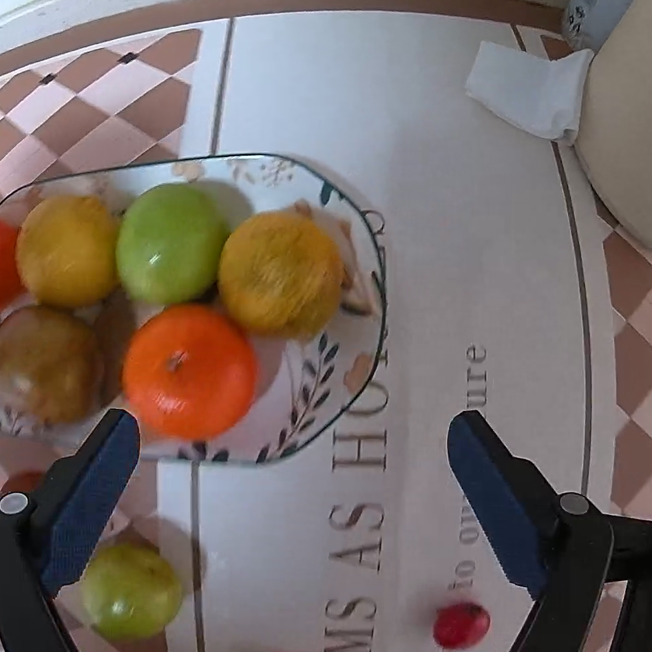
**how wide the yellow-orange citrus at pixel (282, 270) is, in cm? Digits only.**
5.2

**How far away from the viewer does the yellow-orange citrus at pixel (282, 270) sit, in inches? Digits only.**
6.6

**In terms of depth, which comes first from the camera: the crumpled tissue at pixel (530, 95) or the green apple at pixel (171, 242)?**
green apple

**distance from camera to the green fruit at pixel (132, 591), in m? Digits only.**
0.162

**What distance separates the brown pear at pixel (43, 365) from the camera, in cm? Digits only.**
16.5

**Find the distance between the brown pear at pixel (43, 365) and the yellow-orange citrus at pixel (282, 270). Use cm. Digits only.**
11.5

